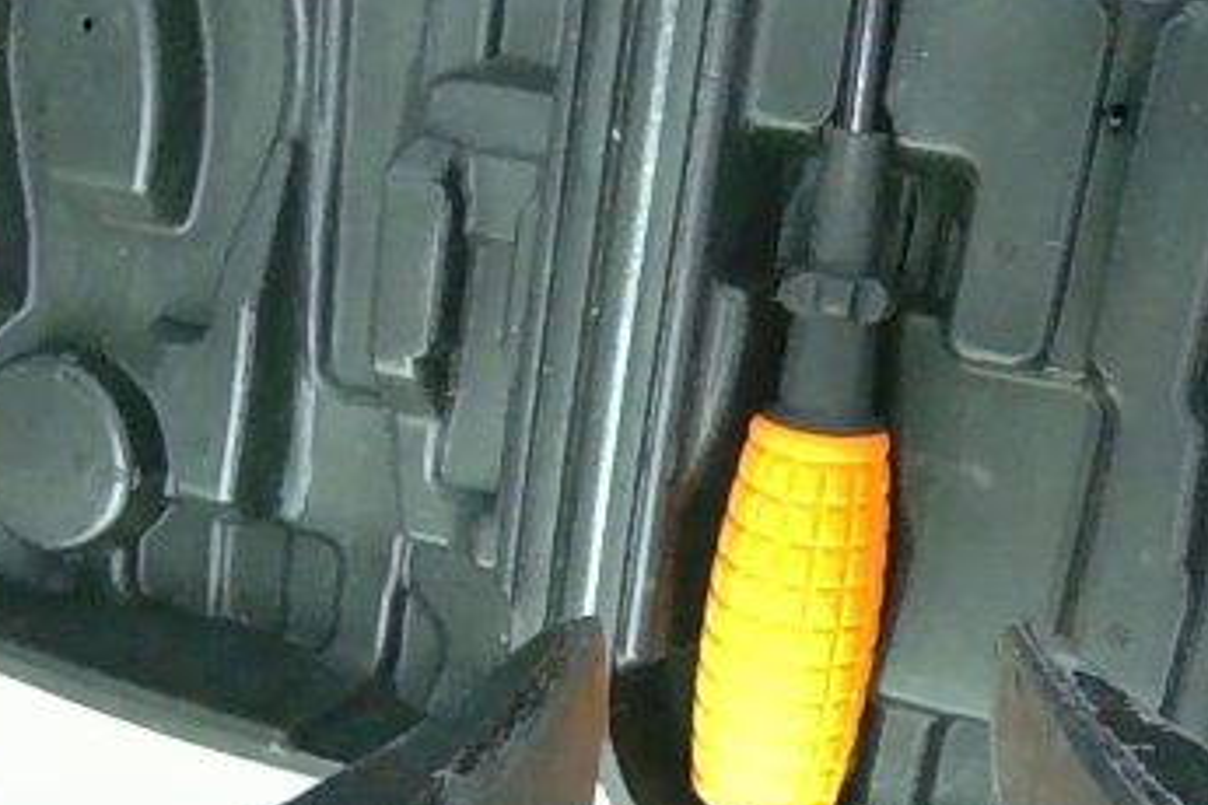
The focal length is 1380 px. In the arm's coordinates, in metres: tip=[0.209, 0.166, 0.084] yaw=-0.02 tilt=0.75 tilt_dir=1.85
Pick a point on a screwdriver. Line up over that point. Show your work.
Screwdriver: at (800, 579)
Where the gripper would land: (902, 546)
Offset right in the picture ≈ -0.014 m
Offset up in the picture ≈ -0.004 m
Picture right, in the arm's axes = (cos(yaw), sin(yaw)) = (cos(-0.02), sin(-0.02)) = (1.000, -0.020)
Picture up, in the arm's axes = (-sin(yaw), cos(yaw)) = (0.020, 1.000)
Move = offset right * picture right + offset up * picture up = -0.014 * (1.000, -0.020) + (-0.004) * (0.020, 1.000) = (-0.014, -0.004) m
New position = tip + move = (0.209, 0.166) + (-0.014, -0.004) = (0.195, 0.162) m
Distance to move = sqrt((-0.014)^2 + (-0.004)^2) = 0.015 m
Lined up to begin with (within 0.02 m)? 0.015 < 0.02, so yes
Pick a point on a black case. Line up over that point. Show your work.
Black case: at (316, 96)
Where the gripper would land: (902, 546)
Offset right in the picture ≈ -0.104 m
Offset up in the picture ≈ 0.069 m
Picture right, in the arm's axes = (cos(yaw), sin(yaw)) = (cos(-0.02), sin(-0.02)) = (1.000, -0.020)
Picture up, in the arm's axes = (-sin(yaw), cos(yaw)) = (0.020, 1.000)
Move = offset right * picture right + offset up * picture up = -0.104 * (1.000, -0.020) + 0.069 * (0.020, 1.000) = (-0.103, 0.071) m
New position = tip + move = (0.209, 0.166) + (-0.103, 0.071) = (0.106, 0.237) m
Distance to move = sqrt((-0.103)^2 + 0.071^2) = 0.125 m
Lined up to begin with (within 0.02 m)? 0.125 >= 0.02, so no
